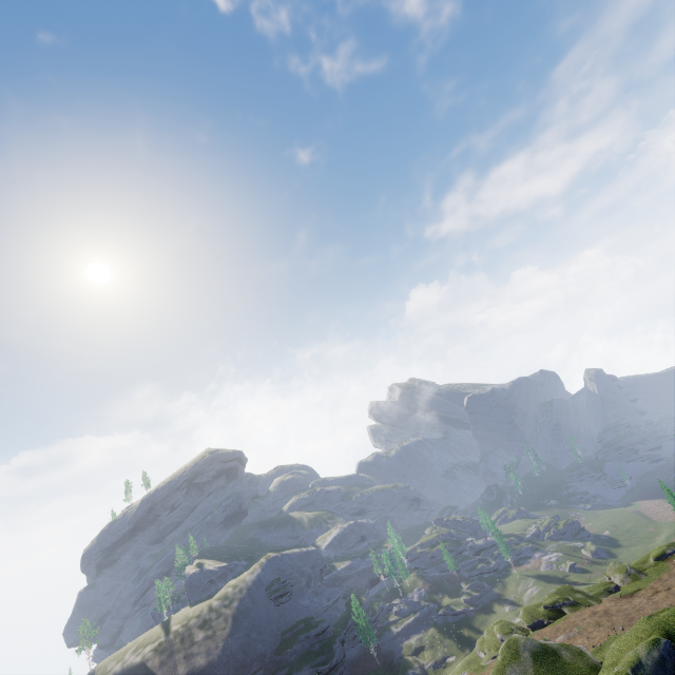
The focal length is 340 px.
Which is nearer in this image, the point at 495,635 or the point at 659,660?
the point at 659,660

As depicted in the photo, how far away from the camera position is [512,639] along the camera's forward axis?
31.6 meters

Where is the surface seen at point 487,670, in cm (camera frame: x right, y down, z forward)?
(1840, 4073, 4131)

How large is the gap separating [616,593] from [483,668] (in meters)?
22.5

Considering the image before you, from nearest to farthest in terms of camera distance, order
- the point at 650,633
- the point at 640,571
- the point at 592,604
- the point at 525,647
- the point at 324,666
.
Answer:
the point at 650,633, the point at 525,647, the point at 592,604, the point at 640,571, the point at 324,666

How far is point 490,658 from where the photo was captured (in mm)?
43125

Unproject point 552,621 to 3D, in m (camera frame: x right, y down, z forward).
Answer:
(28.66, 37.95, 45.06)

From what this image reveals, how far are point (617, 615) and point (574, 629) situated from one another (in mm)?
5554

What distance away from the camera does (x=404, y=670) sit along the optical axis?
76625 millimetres

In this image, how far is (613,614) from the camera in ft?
138

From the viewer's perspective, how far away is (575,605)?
46125 mm

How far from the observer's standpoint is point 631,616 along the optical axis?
40.7 metres

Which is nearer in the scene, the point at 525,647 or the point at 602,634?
the point at 525,647

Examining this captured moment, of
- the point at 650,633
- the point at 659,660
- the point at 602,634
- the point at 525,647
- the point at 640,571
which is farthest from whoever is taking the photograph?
the point at 640,571

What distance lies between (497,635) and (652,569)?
25.8 m

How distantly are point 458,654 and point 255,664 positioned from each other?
153ft

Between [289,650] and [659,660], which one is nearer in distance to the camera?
[659,660]

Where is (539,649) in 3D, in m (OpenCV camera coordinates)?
(18.06, 27.86, 30.17)

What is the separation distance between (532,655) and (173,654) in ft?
277

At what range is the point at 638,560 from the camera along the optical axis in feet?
173

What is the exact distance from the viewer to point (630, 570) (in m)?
50.4

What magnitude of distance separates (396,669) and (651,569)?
61691mm

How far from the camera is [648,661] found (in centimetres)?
2392
